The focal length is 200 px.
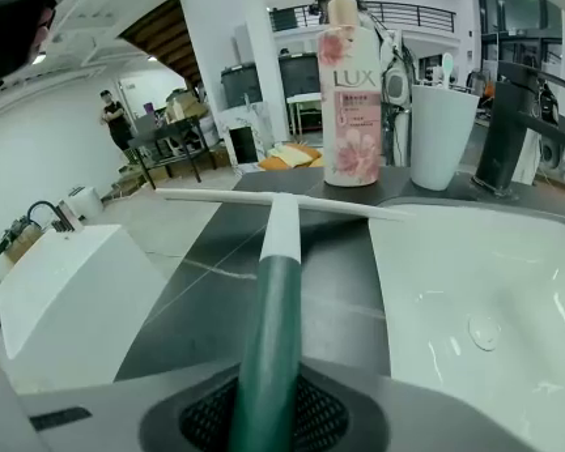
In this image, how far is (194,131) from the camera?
2.758 metres

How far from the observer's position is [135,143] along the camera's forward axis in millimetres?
2427

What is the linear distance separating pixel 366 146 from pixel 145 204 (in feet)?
10.116

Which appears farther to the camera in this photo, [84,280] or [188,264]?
[84,280]

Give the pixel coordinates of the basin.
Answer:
(501,308)

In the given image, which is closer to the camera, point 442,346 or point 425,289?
point 442,346

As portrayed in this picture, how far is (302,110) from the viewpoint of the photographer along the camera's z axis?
2426mm

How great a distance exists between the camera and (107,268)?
683 mm

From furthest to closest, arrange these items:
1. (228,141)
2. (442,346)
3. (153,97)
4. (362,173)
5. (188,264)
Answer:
(153,97), (228,141), (362,173), (188,264), (442,346)

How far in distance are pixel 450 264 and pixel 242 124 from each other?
93.17 inches

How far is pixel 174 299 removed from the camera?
150 mm

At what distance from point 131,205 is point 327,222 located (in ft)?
11.181

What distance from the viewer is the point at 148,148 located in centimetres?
292.5

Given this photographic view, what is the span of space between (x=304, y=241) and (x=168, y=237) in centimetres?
190.4

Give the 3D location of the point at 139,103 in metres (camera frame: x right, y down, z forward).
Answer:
(-3.381, -3.123, 3.842)

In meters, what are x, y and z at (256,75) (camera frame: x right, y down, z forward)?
(-0.294, -1.969, 2.288)

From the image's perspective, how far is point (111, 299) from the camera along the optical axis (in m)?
0.680

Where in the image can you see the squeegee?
(268, 268)

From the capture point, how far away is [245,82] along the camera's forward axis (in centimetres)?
238.0
